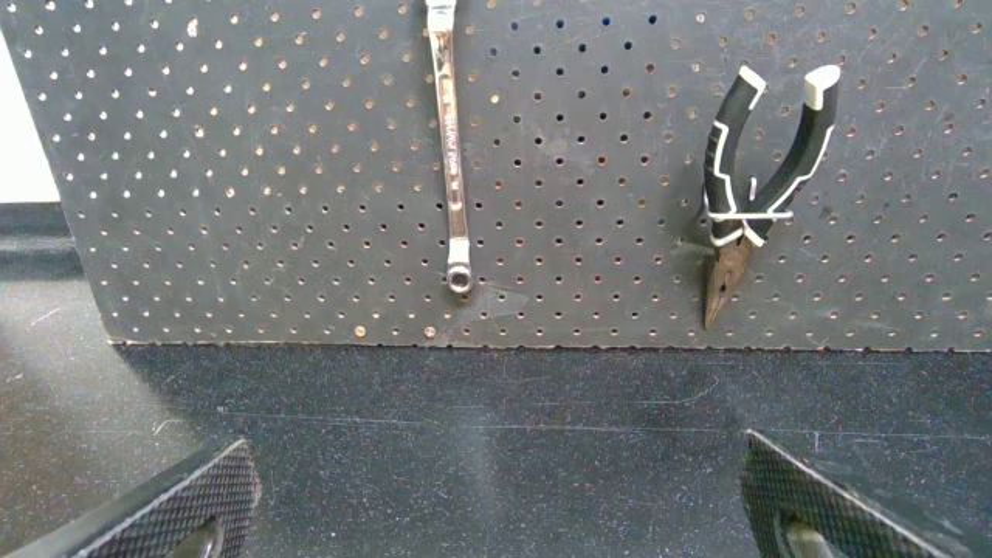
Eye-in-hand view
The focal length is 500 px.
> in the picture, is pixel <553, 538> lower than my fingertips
Yes
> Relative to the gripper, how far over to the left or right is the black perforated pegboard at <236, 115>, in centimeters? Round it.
18 cm to the left
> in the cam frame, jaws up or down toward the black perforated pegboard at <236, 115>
Up
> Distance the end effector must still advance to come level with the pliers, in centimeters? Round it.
21 cm
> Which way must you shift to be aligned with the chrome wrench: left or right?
Left
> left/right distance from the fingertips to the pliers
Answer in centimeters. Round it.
13 cm to the right
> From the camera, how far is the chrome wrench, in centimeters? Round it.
29 cm
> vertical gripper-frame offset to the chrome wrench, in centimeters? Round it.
5 cm up
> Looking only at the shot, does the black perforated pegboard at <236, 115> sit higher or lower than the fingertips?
Higher
